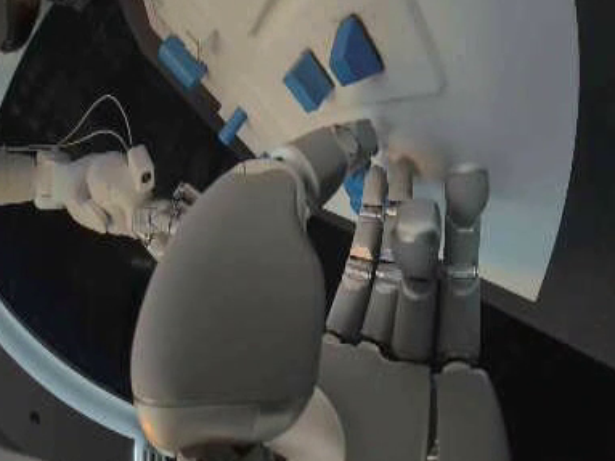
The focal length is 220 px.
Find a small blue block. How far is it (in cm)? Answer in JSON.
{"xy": [352, 55], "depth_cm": 7.6}
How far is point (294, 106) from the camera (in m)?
0.17
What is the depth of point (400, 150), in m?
0.13
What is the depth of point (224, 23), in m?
0.13
